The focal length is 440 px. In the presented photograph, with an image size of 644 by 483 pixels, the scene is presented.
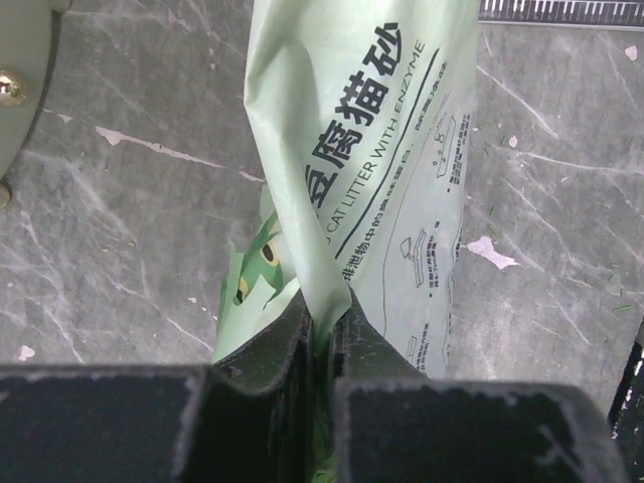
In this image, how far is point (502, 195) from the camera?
0.310 m

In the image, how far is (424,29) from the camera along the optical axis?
109 mm

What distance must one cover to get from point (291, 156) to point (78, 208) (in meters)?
0.296

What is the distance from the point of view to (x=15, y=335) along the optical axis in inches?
13.56

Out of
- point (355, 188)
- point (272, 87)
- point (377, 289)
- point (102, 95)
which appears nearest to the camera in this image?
point (272, 87)

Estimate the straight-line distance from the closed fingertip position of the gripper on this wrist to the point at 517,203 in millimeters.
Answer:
218

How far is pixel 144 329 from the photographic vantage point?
1.102 ft

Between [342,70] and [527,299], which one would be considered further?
[527,299]

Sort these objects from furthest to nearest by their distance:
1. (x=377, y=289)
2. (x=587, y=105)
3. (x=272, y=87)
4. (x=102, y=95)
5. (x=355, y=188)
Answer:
1. (x=102, y=95)
2. (x=587, y=105)
3. (x=377, y=289)
4. (x=355, y=188)
5. (x=272, y=87)

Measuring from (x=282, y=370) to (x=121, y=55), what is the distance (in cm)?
33.3

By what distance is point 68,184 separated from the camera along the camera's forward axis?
0.337 metres

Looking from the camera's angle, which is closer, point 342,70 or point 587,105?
point 342,70

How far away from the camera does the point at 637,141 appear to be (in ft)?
0.985

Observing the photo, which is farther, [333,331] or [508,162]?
[508,162]

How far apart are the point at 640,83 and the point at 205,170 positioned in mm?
325

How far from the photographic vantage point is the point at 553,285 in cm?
30.9

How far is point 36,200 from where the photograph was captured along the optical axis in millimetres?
340

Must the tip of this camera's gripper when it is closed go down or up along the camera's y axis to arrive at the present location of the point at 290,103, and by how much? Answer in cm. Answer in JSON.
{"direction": "up", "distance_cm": 4.9}

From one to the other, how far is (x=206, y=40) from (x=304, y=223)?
10.90 inches

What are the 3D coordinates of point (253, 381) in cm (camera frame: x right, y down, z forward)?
(-1.1, 2.3, 7.2)

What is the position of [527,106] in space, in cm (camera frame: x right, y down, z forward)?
(15.0, -9.9, 30.6)

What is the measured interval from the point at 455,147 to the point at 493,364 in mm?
207

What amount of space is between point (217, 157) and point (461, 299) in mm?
208

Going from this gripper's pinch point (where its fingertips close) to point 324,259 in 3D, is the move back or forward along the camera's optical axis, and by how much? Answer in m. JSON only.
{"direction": "back", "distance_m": 0.042}

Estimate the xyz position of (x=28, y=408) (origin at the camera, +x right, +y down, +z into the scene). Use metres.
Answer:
(-0.022, 0.012, 0.034)

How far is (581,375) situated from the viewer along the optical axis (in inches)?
12.17

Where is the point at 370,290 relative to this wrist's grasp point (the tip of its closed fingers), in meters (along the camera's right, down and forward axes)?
(0.014, -0.001, 0.006)
